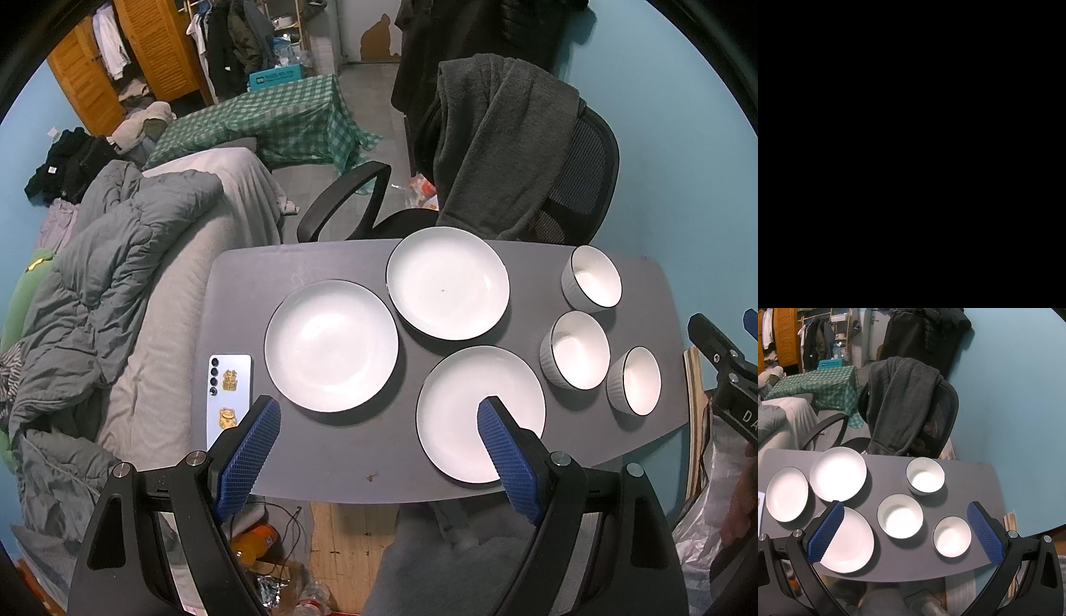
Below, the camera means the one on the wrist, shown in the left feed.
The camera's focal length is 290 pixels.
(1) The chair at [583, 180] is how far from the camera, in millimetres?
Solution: 405
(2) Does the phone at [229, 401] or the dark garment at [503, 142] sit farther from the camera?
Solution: dark garment
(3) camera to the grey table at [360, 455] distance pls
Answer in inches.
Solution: 12.9
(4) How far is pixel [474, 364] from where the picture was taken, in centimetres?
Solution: 34.4
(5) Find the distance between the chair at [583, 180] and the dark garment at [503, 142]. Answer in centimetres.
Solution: 17.5
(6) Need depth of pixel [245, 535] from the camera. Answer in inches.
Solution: 27.6
